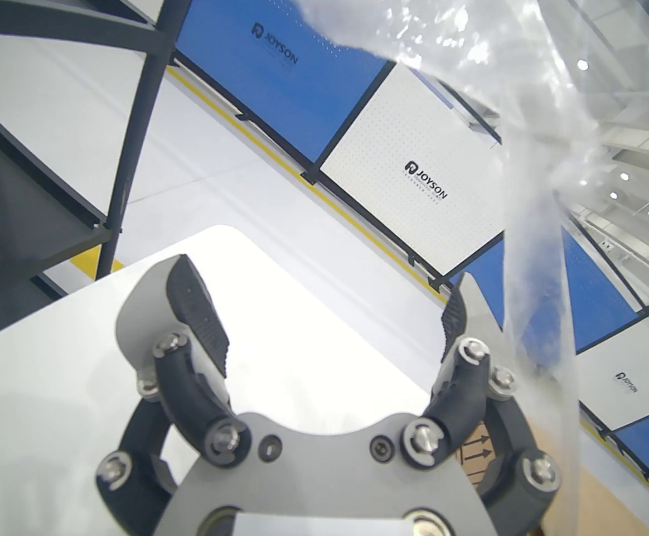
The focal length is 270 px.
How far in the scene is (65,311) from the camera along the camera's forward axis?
0.203m

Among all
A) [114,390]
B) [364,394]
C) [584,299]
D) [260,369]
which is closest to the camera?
[114,390]

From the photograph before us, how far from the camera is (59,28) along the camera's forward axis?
201mm

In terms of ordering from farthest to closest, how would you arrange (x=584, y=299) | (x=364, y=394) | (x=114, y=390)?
(x=584, y=299), (x=364, y=394), (x=114, y=390)

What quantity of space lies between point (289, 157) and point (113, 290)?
7.220ft

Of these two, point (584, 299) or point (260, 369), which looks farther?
point (584, 299)

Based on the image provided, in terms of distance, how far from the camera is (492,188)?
6.372 feet

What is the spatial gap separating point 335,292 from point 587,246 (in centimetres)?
206.6

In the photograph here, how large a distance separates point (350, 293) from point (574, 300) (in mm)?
2058

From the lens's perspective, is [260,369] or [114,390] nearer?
[114,390]

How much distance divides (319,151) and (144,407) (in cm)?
224.0

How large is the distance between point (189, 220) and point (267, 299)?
1001 mm

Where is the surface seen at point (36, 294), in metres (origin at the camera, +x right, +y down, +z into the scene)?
(-0.738, 0.068, 0.647)

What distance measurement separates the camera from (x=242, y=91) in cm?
198.3

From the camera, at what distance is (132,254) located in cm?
89.9

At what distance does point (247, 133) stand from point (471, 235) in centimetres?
198.9

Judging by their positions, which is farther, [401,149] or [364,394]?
[401,149]

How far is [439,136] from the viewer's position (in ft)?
6.133

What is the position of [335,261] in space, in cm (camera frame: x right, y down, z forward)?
(7.5, -4.0, 168.3)

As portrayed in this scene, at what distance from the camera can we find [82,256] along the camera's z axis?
2.595 feet

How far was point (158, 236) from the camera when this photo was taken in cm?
100.5

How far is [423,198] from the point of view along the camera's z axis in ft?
6.915

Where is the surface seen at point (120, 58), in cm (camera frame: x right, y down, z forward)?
(-132.8, -134.9, 158.7)
